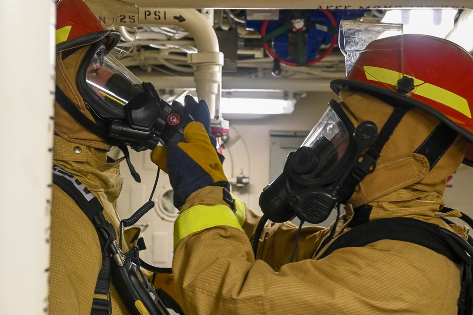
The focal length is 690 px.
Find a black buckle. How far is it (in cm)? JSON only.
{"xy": [364, 167], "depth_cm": 121.8}
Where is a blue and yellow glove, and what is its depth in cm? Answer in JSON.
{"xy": [191, 156], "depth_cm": 122.5}
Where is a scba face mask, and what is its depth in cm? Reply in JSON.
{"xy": [318, 169], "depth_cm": 125.5}
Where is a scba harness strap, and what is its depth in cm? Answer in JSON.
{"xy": [92, 216], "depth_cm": 116.2}
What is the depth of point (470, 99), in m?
1.22
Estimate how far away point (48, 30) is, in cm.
70.5
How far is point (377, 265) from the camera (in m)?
1.11
